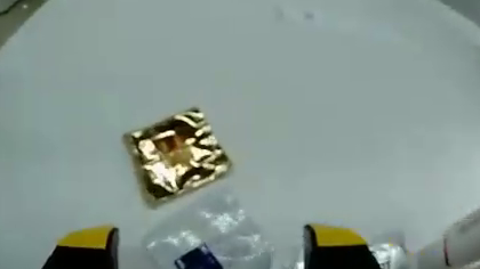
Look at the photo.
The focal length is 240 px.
The width across the gold foil packet works out to 62 mm.
The distance between the lens and the gold foil packet is 173 mm.
